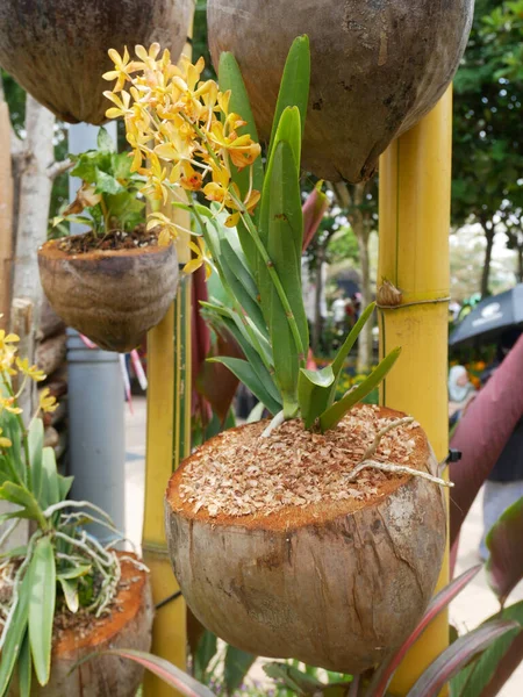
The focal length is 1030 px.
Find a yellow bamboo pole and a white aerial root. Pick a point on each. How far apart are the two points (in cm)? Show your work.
Yellow bamboo pole: pixel (420, 307), depth ~ 86.0 cm
White aerial root: pixel (391, 465), depth ~ 67.0 cm
Gap in the image plane ~ 12.0 cm
Depth gap = 86.0 - 67.0 = 19.0 cm
Distance = sqrt(gap in the image plane**2 + depth gap**2) = sqrt(12.0**2 + 19.0**2) = 22.5 cm
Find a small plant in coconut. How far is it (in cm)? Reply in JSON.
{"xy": [321, 459], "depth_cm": 71.0}
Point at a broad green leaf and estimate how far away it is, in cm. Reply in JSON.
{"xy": [285, 268], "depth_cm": 71.4}
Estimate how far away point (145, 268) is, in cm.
101.6
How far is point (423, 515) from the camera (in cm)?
67.0
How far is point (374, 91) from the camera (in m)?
0.686
